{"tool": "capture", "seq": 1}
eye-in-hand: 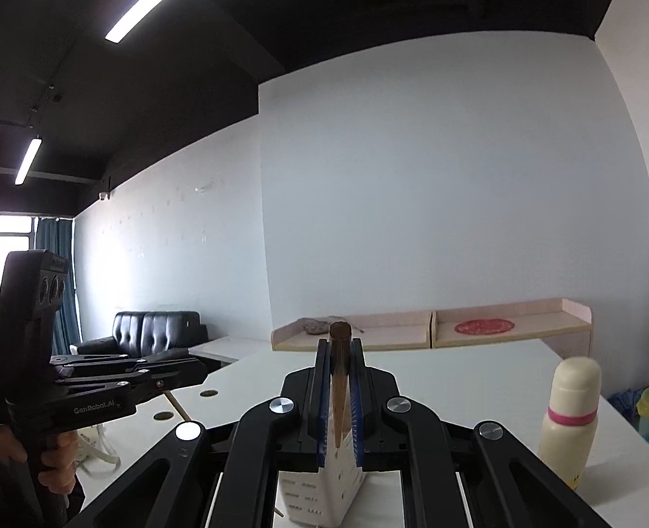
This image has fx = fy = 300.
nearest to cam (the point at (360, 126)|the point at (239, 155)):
The point at (360, 126).
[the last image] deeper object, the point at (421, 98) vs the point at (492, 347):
The point at (421, 98).
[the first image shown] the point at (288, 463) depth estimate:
0.07 m.
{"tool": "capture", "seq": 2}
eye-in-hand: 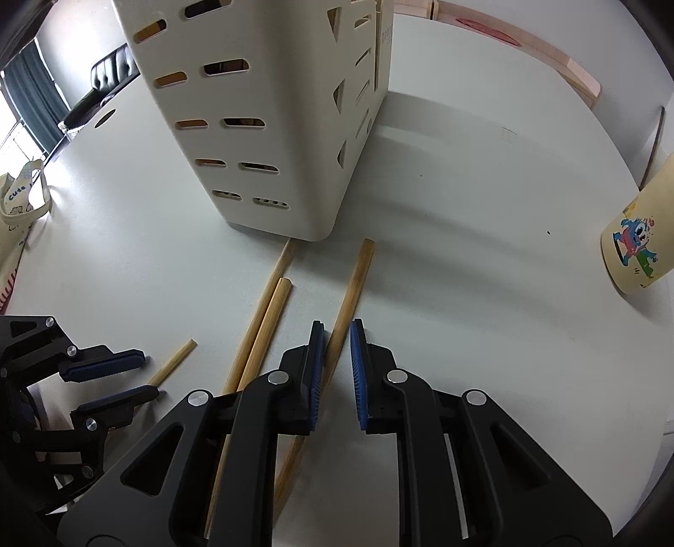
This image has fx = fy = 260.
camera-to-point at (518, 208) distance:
0.16 m.
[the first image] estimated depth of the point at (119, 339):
2.97 m.
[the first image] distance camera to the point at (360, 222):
1.90 m.
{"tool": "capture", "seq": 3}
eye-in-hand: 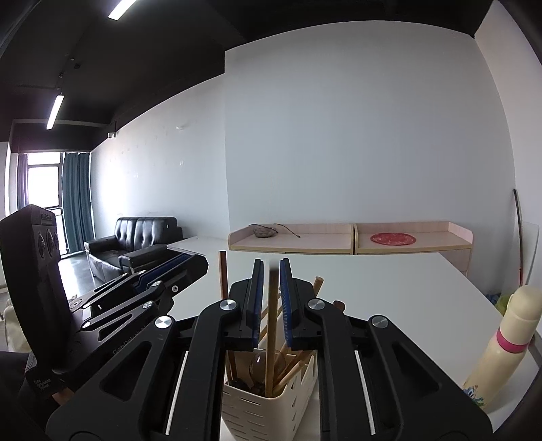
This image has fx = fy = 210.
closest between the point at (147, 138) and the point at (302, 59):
The point at (302, 59).
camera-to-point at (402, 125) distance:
1.32 m.
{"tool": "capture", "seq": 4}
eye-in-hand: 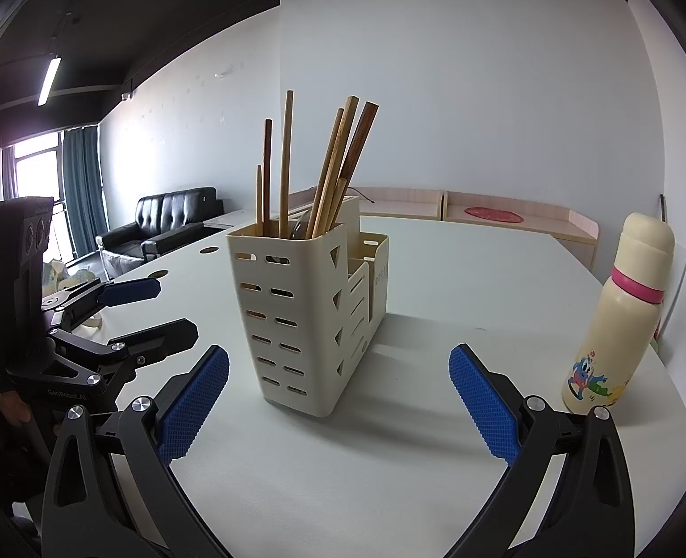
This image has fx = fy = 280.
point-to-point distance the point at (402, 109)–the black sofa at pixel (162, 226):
2.71 m.
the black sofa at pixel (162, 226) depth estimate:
2.60 m.
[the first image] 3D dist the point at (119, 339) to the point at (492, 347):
3.75 m.
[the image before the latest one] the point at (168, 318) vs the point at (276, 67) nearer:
The point at (168, 318).
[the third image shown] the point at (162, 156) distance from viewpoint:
2.59 m.
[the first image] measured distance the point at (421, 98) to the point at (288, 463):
2.16 m.
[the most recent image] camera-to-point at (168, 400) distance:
0.07 m.
